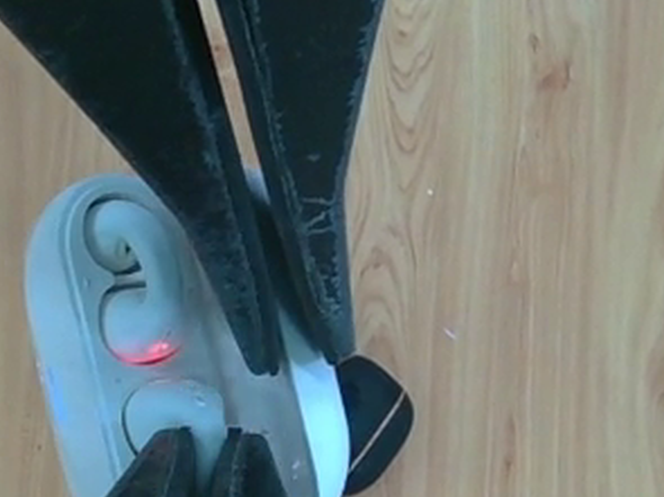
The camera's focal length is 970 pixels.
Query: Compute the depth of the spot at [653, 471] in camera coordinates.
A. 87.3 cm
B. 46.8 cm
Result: B. 46.8 cm
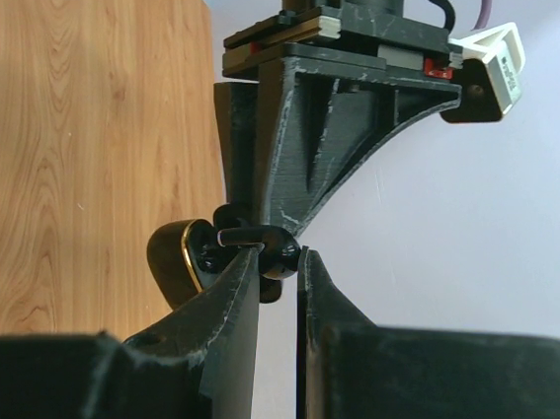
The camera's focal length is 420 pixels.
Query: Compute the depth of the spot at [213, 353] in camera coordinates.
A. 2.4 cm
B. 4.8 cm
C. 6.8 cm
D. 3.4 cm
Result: C. 6.8 cm
